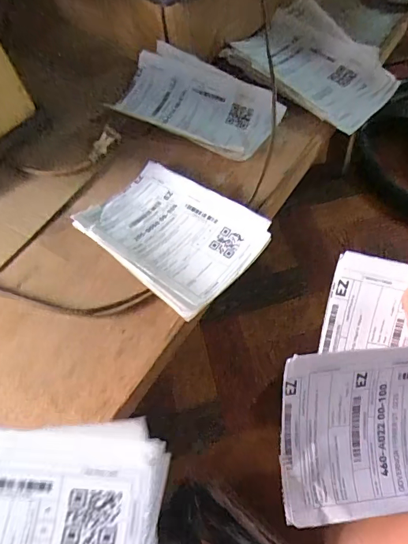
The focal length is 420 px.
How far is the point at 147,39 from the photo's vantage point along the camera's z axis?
516mm

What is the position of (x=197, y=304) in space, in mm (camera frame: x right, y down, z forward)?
(-2, 29, 337)

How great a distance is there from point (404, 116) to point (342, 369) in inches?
35.20

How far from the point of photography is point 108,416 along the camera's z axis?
0.309m

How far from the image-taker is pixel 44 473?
203 mm

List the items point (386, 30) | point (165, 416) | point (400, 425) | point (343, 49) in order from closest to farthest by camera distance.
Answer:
point (400, 425)
point (343, 49)
point (386, 30)
point (165, 416)

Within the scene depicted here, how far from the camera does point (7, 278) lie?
391 millimetres

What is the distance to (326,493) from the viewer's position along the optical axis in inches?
8.25

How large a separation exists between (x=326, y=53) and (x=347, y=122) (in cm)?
10.3

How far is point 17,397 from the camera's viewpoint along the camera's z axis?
1.084ft

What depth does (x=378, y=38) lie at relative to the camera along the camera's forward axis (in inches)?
21.37

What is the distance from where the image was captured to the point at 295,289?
776 millimetres

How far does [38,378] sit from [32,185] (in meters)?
0.201

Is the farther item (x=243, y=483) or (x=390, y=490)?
(x=243, y=483)

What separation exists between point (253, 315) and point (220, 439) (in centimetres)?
22.5

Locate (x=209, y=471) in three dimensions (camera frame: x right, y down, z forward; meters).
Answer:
(0.012, 0.301, 0.591)

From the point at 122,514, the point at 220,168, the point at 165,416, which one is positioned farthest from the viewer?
the point at 165,416

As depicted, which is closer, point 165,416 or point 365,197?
point 165,416

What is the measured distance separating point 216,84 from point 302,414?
0.380 m

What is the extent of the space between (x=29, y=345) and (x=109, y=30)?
14.77 inches

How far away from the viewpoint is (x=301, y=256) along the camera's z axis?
2.609 ft

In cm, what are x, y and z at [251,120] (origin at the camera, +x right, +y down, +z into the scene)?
(5.6, -15.6, 46.6)

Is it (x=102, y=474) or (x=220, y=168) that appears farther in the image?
(x=220, y=168)
